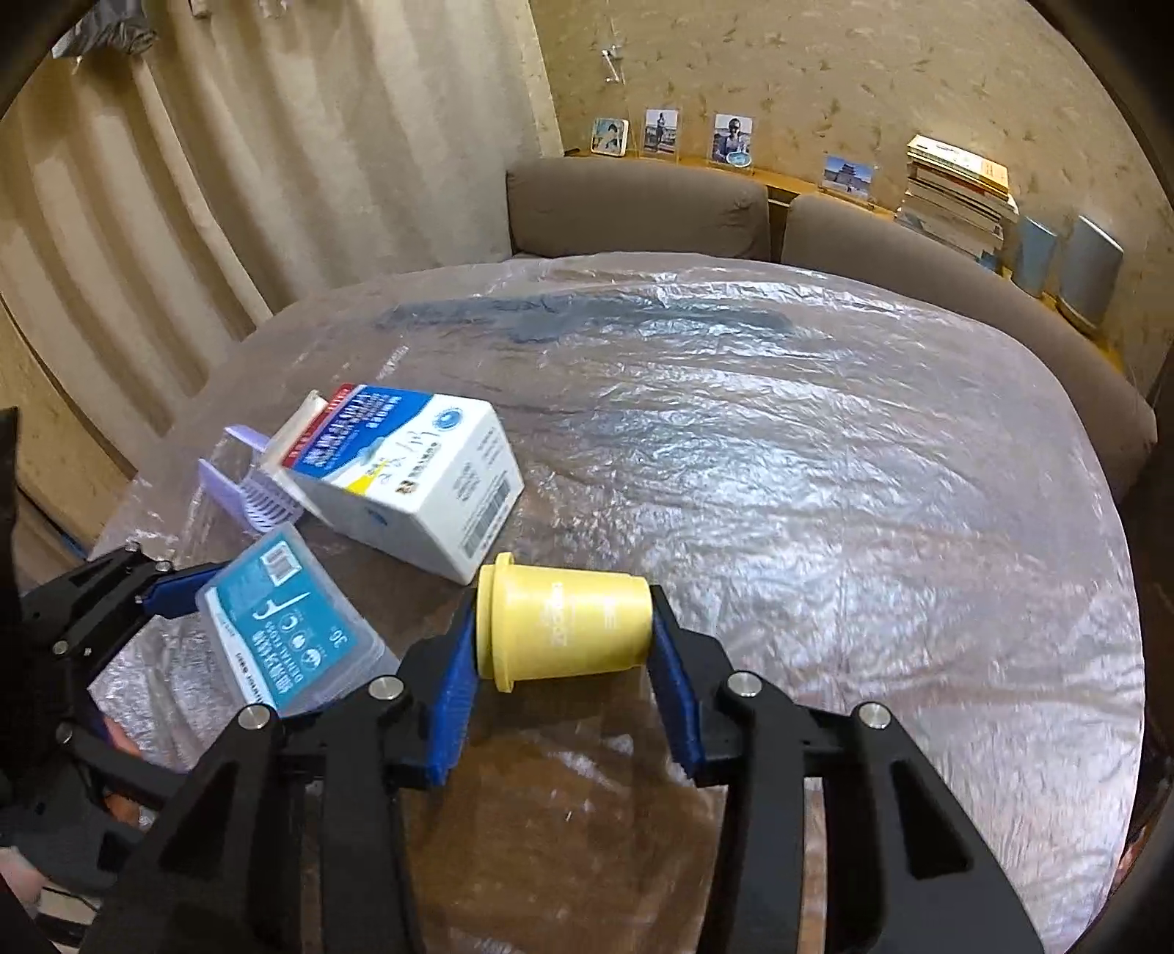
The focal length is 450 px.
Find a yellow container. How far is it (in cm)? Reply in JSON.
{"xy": [544, 621], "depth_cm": 10.1}
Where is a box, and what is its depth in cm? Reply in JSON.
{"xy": [417, 475], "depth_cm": 13.3}
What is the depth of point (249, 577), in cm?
12.5
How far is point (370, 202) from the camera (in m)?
1.076
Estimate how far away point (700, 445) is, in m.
0.178
